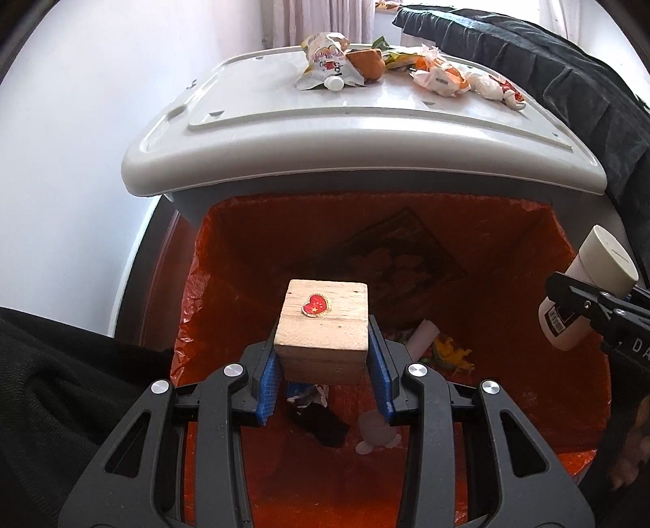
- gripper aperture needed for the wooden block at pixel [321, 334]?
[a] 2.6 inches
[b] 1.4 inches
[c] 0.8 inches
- [b] 1.4 inches
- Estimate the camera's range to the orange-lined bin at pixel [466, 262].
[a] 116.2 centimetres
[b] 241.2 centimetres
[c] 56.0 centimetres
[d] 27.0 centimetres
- [d] 27.0 centimetres
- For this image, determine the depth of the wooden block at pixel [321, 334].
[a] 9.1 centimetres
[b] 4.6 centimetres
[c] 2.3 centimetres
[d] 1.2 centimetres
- [a] 9.1 centimetres
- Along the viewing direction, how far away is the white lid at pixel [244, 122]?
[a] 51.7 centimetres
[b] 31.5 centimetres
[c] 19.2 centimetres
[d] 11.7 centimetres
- [c] 19.2 centimetres
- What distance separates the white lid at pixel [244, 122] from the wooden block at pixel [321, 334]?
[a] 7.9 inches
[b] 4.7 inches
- [a] 7.9 inches
